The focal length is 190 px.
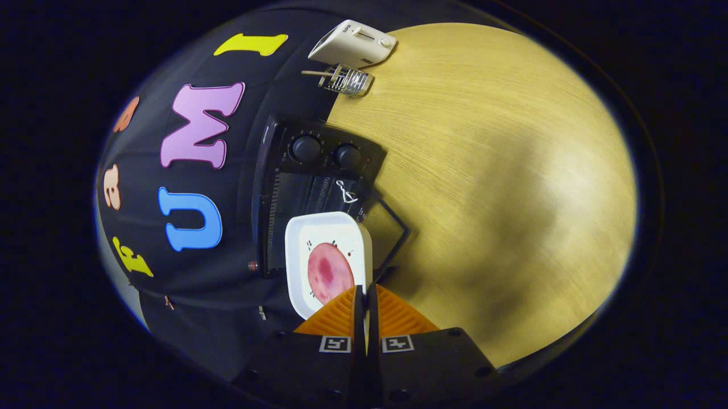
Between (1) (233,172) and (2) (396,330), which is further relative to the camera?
(1) (233,172)

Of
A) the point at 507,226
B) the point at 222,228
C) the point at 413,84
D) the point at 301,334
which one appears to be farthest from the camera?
the point at 222,228

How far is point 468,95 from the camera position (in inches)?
6.96

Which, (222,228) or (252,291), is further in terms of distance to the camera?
(252,291)

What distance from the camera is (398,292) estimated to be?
11.81 inches

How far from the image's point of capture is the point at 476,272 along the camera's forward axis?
192mm

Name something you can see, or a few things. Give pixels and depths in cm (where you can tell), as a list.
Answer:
- wooden handle (311, 73)
- white plate (301, 244)
- wooden table (483, 170): 18.4 cm
- white toaster (354, 43)
- black toaster oven (318, 176): 26.0 cm
- oven door (392, 227)

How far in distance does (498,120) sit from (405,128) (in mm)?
159

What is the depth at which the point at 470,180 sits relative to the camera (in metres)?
0.200

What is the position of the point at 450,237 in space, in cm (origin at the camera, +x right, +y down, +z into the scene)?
(10.6, 3.9, 22.7)

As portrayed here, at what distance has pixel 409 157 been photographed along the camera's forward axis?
0.277 m

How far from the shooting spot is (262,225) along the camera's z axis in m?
0.253

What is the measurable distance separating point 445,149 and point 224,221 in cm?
79.1

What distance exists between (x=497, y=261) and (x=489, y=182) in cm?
10.5

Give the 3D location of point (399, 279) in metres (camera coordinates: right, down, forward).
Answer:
(0.052, 0.134, 0.300)

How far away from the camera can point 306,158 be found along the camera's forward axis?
0.733ft

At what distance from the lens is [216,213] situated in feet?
1.810

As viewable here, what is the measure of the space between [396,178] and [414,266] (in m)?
0.165
